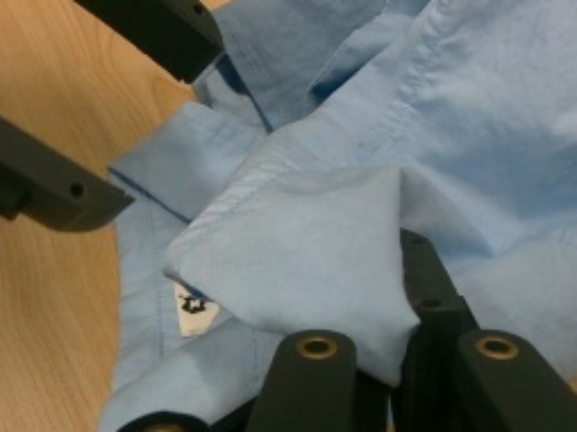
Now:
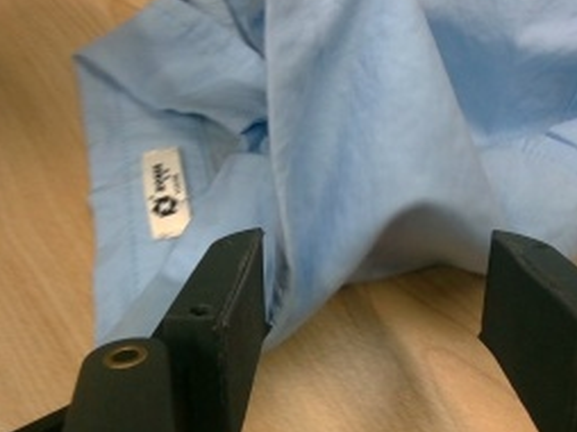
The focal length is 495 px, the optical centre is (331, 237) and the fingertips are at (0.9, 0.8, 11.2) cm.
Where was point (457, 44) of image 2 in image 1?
[488, 130]
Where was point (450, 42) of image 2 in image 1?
[481, 127]
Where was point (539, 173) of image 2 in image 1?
out of view
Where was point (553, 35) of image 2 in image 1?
out of view
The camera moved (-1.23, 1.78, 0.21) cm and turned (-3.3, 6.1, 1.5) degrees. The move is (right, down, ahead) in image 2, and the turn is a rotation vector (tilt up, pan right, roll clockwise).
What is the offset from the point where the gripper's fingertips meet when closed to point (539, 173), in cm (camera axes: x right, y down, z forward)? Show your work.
Same point in image 1: out of view, so can't triangulate
Estimated depth ~ 12.3 cm
Right of the camera = (x - centre x) * depth / focal length = (539 - 331) * 12.3 / 495 = 5.2 cm
Down from the camera = (y - centre y) * depth / focal length = (173 - 237) * 12.3 / 495 = -1.6 cm
From the fingertips = (right, down, depth) - fingertips = (5.2, -1.6, 12.3) - (0.9, 0.8, 11.2) = (4.3, -2.4, 1.1) cm
Would closing now pinch that exact spot? no
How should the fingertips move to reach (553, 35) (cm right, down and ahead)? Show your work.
Same point in image 1: out of view, so can't triangulate
Estimated depth ~ 13.9 cm
Right of the camera = (x - centre x) * depth / focal length = (553 - 331) * 13.9 / 495 = 6.2 cm
Down from the camera = (y - centre y) * depth / focal length = (35 - 237) * 13.9 / 495 = -5.7 cm
From the fingertips = (right, down, depth) - fingertips = (6.2, -5.7, 13.9) - (0.9, 0.8, 11.2) = (5.3, -6.5, 2.7) cm
Would closing now pinch that exact spot? no
